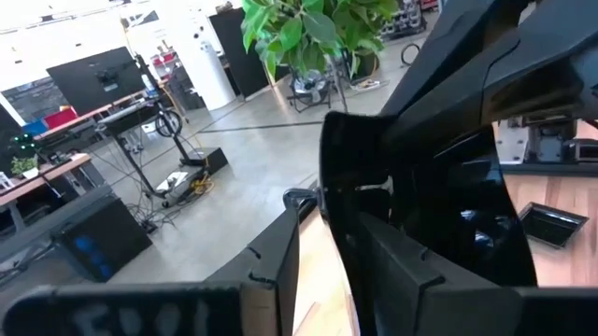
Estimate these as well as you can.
How far from the camera would you say the surface at (287, 98) is?
Approx. 4.73 metres
Tell me the distance from the camera to the surface at (369, 195).
Approx. 0.11 metres
Checking: how far is the surface at (235, 151) from my camera right now?
Approx. 3.82 metres
Tell me how far into the scene the surface at (505, 100) sits, measured from the camera.
Approx. 0.10 metres
What is the distance between the camera and the surface at (66, 153)?
Approx. 2.56 metres
